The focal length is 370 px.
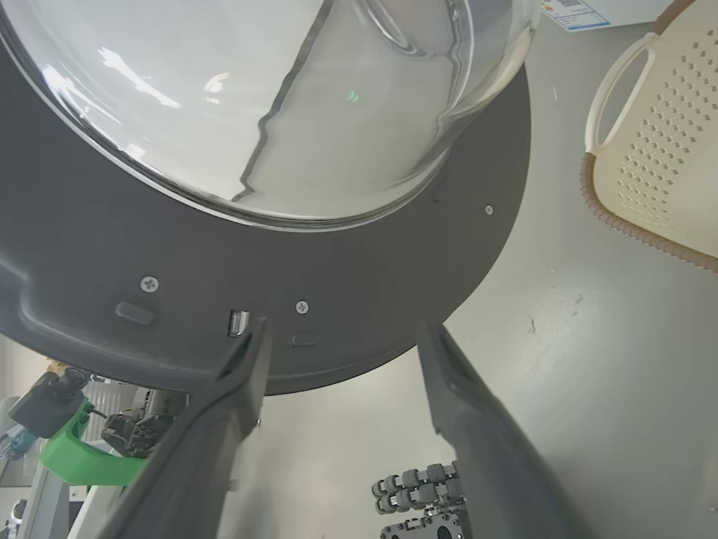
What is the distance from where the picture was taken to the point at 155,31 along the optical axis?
0.13 m

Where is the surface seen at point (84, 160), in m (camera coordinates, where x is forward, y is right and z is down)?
(0.142, -0.113, -0.045)

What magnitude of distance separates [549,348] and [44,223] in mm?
572

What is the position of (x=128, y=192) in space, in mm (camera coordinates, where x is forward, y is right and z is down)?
(150, -99, -33)

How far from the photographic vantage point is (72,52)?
0.430 feet

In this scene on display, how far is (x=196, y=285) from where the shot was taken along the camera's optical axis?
6.24 inches

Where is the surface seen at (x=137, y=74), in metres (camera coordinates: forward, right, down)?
(0.136, -0.086, -0.077)

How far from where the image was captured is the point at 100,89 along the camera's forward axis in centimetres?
13.7

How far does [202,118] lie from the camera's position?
0.15 metres

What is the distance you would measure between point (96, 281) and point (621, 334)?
537 millimetres

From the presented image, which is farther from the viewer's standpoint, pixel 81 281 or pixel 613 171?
pixel 613 171

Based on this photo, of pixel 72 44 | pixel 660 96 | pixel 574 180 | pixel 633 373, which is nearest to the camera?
pixel 72 44

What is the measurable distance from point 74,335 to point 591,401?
21.23 inches

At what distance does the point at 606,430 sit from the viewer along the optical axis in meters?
0.45

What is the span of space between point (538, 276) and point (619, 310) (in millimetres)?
122

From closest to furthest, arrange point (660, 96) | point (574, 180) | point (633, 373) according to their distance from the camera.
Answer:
point (660, 96), point (633, 373), point (574, 180)

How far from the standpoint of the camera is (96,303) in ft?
0.46

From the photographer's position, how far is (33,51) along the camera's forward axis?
0.13 metres

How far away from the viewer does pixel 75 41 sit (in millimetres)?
129

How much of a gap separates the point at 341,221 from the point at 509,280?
48.8 centimetres

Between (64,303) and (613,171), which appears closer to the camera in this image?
(64,303)

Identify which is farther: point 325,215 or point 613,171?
point 613,171

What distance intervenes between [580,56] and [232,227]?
63.1 centimetres
